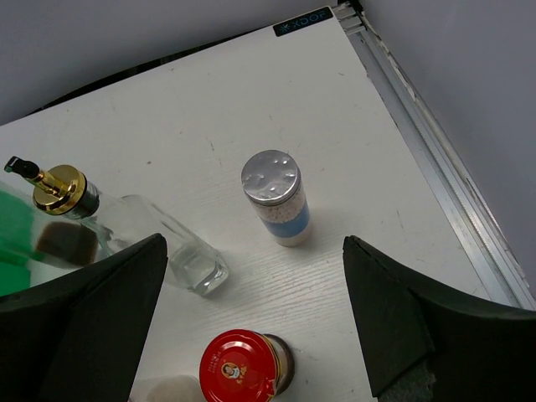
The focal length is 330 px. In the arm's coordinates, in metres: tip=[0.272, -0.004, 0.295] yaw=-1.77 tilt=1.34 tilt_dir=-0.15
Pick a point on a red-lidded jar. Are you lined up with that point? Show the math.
Red-lidded jar: pixel (246, 366)
Going straight down, the gripper lands at: (314, 316)
Error right in the picture ≈ -0.045 m
Error up in the picture ≈ -0.053 m
Picture right, in the arm's axes = (cos(yaw), sin(yaw)) = (cos(-1.77), sin(-1.77)) = (-0.198, -0.980)
Picture up, in the arm's axes = (-sin(yaw), cos(yaw)) = (0.980, -0.198)
Move = error right * picture right + error up * picture up = -0.045 * (-0.198, -0.980) + (-0.053) * (0.980, -0.198) = (-0.043, 0.055) m
Goal = tip + move = (0.272, -0.004) + (-0.043, 0.055) = (0.229, 0.051) m
Distance to move = sqrt((-0.043)^2 + 0.055^2) = 0.070 m
Lined up (within 0.02 m)? 0.070 >= 0.02, so no
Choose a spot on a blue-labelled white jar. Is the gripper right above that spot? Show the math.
Blue-labelled white jar: pixel (272, 184)
Going straight down, the gripper lands at: (314, 316)
Error right in the picture ≈ -0.020 m
Error up in the picture ≈ 0.104 m
Picture right, in the arm's axes = (cos(yaw), sin(yaw)) = (cos(-1.77), sin(-1.77)) = (-0.198, -0.980)
Picture up, in the arm's axes = (-sin(yaw), cos(yaw)) = (0.980, -0.198)
Move = error right * picture right + error up * picture up = -0.020 * (-0.198, -0.980) + 0.104 * (0.980, -0.198) = (0.106, -0.001) m
Goal = tip + move = (0.272, -0.004) + (0.106, -0.001) = (0.378, -0.005) m
Distance to move = sqrt(0.106^2 + (-0.001)^2) = 0.106 m
Lined up (within 0.02 m)? 0.106 >= 0.02, so no
